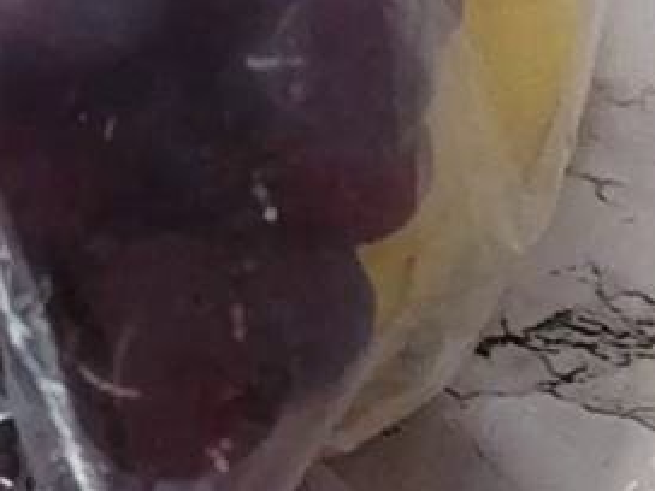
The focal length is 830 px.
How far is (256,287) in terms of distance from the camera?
0.08 m

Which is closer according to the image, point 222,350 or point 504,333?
point 222,350

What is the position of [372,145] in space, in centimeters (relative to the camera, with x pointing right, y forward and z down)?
(0.5, 8.2, -1.0)

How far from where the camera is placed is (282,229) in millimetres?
81

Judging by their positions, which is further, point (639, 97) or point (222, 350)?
point (639, 97)

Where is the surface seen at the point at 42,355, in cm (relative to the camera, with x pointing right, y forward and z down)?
(-2.6, 7.2, 1.0)

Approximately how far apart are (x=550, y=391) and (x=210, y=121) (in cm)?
8.0

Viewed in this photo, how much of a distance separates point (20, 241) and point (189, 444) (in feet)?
0.08

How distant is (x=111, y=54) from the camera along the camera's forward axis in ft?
0.25

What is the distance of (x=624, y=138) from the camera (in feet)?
0.45

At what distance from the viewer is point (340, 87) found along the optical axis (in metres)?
0.08

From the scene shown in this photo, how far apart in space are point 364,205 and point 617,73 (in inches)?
3.08

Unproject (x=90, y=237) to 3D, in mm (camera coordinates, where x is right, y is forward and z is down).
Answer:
(-22, 75, -1)

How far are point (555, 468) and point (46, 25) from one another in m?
0.10

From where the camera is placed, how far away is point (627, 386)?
0.13 meters

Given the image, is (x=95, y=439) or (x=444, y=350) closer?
(x=95, y=439)

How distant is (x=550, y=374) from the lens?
0.437 ft

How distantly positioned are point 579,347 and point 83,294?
8.7 centimetres

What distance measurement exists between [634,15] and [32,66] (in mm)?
110

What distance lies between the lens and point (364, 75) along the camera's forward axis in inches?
3.23

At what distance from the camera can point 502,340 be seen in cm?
13.9
